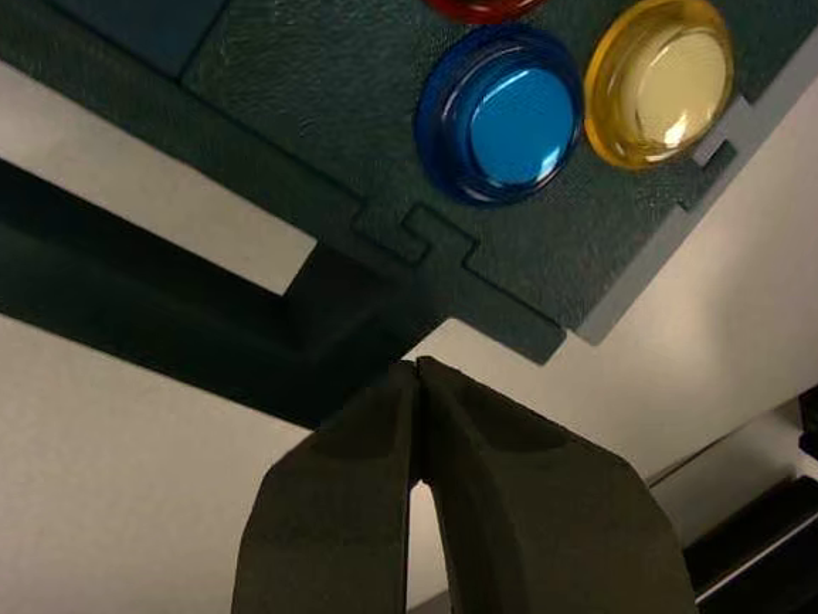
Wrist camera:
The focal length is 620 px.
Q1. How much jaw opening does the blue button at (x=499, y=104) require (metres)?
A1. 0.030 m

